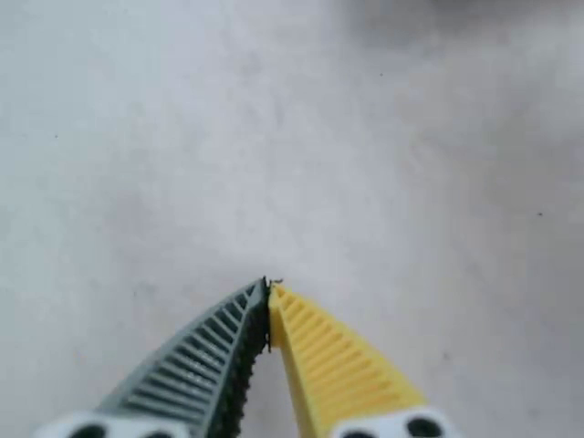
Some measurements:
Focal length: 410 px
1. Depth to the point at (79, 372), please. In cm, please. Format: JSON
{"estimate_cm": 17.5}
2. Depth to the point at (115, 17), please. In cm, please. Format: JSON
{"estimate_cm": 21.9}
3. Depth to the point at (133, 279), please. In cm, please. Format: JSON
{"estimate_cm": 17.7}
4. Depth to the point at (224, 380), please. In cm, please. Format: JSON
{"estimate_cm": 8.6}
